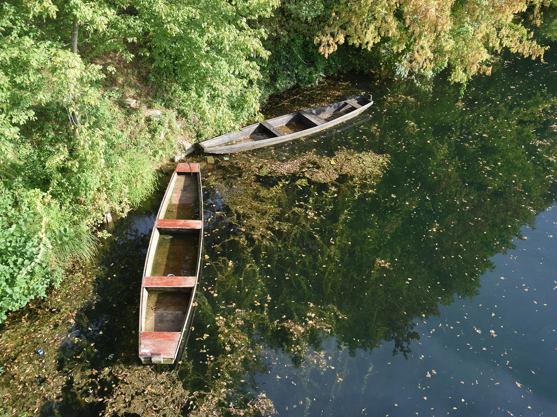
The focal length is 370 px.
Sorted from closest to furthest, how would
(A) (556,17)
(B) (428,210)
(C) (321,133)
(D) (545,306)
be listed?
1. (D) (545,306)
2. (B) (428,210)
3. (C) (321,133)
4. (A) (556,17)

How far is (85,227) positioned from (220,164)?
4.43 m

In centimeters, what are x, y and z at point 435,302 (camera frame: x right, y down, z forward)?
(334, 200, 793)

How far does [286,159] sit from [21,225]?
7.49m

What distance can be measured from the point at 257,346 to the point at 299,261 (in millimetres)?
2304

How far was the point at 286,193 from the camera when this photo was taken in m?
10.4

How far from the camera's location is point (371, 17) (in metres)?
13.0

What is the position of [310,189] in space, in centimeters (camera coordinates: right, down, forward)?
(93, -54, 1070)

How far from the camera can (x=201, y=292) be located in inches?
301

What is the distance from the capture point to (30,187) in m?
7.88

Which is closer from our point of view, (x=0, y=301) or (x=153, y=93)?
(x=0, y=301)

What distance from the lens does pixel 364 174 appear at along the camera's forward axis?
11.5 m

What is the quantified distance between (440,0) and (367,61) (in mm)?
5793

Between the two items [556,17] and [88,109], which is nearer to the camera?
[88,109]

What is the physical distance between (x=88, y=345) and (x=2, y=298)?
1.62 m

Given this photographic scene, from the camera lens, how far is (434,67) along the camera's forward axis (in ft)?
58.2

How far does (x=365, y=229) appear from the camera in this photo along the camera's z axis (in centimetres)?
955

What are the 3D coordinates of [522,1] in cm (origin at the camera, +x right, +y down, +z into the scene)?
(837, -714, 1285)

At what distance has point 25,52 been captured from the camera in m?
6.64

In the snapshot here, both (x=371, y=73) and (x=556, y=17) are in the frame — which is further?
(x=556, y=17)

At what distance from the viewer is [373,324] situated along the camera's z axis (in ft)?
24.2

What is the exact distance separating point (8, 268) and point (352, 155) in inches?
384

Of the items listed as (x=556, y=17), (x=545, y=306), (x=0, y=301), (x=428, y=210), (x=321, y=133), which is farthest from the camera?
(x=556, y=17)
